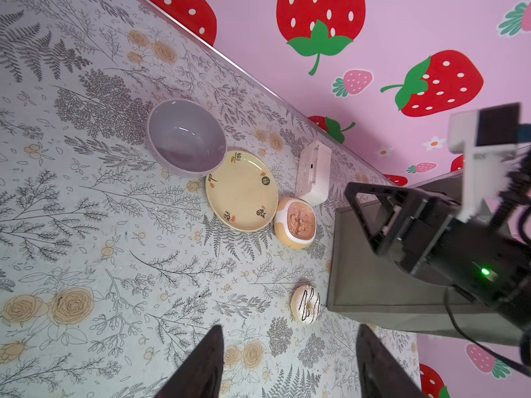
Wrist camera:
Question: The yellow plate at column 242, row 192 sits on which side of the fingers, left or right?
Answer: Left.

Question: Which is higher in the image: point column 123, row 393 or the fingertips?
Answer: The fingertips.

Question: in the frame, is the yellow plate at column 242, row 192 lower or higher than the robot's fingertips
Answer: Higher.

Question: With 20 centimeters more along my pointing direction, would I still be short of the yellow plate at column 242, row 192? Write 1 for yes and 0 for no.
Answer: 1

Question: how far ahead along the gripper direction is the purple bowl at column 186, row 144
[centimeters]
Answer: 32.3 centimeters.

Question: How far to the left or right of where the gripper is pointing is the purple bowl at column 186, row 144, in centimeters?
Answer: 18.2 centimeters to the left.

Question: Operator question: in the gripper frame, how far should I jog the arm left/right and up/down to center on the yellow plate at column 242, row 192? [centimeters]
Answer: 9.9 centimeters to the left / 8.5 centimeters down.

